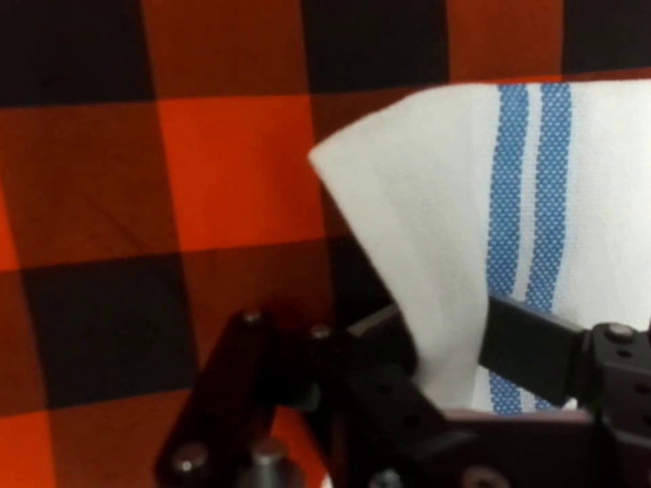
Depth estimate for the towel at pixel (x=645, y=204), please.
15.8 centimeters.

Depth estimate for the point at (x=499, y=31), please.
14.6 centimeters.

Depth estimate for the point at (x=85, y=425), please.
14.7 centimeters.

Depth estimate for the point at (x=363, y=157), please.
14.0 centimeters.

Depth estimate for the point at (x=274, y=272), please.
14.7 centimeters.

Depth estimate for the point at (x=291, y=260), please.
14.8 centimeters.

